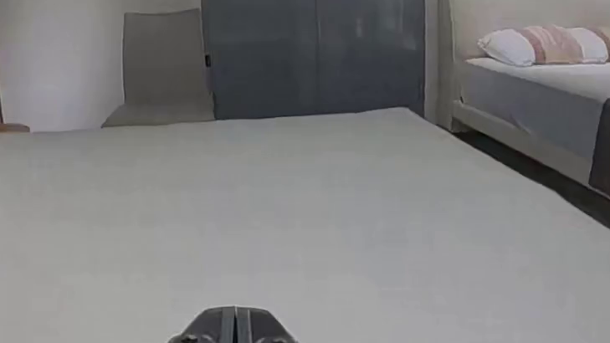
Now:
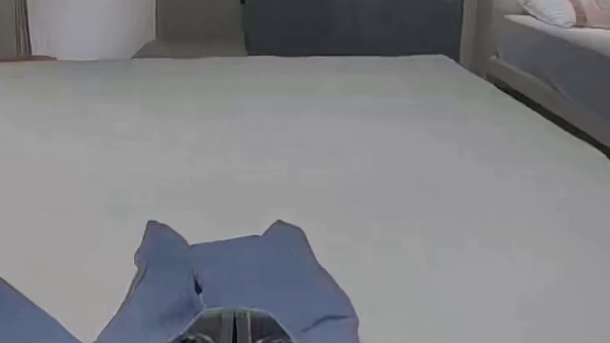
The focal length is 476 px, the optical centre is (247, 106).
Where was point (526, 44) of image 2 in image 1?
[489, 86]
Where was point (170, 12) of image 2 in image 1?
[137, 77]
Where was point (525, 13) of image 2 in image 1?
[486, 56]
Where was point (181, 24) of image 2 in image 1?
[149, 89]
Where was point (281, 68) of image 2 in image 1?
[247, 132]
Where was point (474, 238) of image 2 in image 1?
[431, 289]
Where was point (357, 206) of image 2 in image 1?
[320, 267]
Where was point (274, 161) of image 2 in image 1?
[241, 228]
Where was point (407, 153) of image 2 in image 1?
[367, 212]
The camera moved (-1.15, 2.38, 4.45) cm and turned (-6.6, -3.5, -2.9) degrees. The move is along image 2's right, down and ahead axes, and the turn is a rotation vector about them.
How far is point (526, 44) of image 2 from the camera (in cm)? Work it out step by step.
Match in image 1: (489, 86)
Lens distortion: too large to triangulate
Depth by eye ≈ 230.4 cm
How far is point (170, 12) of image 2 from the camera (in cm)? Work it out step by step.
Match in image 1: (137, 77)
Lens distortion: small
Corrected for the turn = (137, 77) rotated by (6.6, 3.5, 2.9) degrees = (169, 17)
Parallax in y = 17 − 12 = 5 px, too small to triangulate
Depth by eye ≈ 205.4 cm
